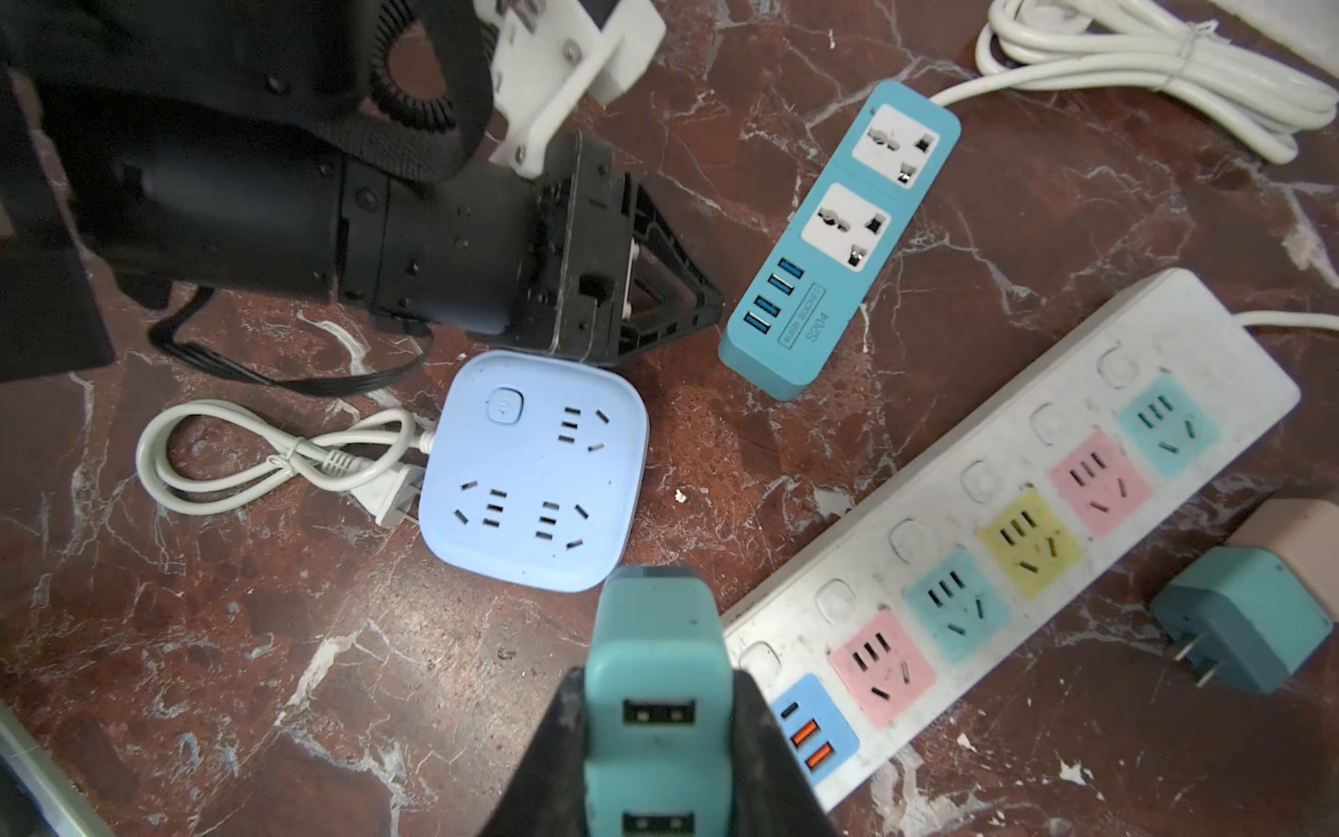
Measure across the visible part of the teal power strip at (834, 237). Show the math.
Physical size ≈ 4.9 cm
Edges: (795, 213), (882, 267)
Size in pixels = sqrt((882 - 795)^2 + (267 - 213)^2) = 102 px
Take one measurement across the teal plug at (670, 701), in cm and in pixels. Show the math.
Physical size ≈ 2.4 cm
Edges: (586, 701), (732, 702)
Size in pixels = sqrt((732 - 586)^2 + (702 - 701)^2) = 146 px
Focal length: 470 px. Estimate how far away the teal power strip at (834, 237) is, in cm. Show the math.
Distance = focal length * physical size / size in pixels = 470 * 4.9 / 102 = 22.6 cm
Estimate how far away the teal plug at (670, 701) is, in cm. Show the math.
Distance = focal length * physical size / size in pixels = 470 * 2.4 / 146 = 7.7 cm
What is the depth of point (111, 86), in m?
0.092
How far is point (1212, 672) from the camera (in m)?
0.216
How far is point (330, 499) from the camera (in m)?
0.250
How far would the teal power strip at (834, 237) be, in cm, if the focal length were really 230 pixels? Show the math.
Distance = focal length * physical size / size in pixels = 230 * 4.9 / 102 = 11.0 cm
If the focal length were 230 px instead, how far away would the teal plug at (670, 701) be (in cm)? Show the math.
Distance = focal length * physical size / size in pixels = 230 * 2.4 / 146 = 3.8 cm
